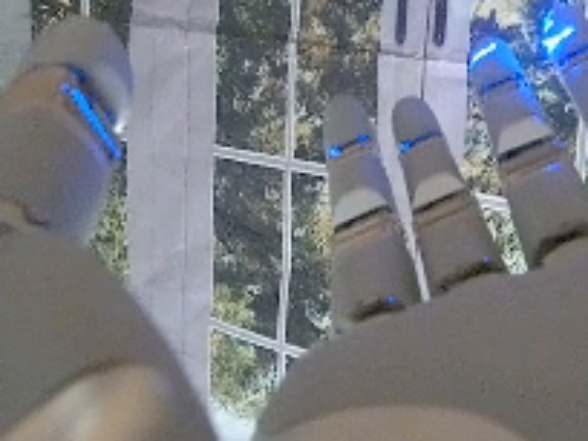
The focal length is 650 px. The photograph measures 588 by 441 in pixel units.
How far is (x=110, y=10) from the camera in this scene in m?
0.88

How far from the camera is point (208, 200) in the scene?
81.2 centimetres

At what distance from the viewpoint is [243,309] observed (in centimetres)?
80.3

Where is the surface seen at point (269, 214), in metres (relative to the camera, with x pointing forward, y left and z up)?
(0.753, 0.020, 0.009)

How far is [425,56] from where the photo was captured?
59.2 centimetres

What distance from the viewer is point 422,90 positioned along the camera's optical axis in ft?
1.97

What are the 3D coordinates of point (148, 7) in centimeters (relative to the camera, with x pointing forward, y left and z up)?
(83.0, 17.0, 24.3)

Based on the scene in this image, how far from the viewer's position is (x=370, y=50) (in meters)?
0.63

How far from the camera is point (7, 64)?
990mm

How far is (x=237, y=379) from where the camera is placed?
827 millimetres

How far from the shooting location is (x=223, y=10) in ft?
2.47

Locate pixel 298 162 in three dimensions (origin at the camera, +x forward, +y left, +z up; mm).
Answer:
(716, -10, 59)
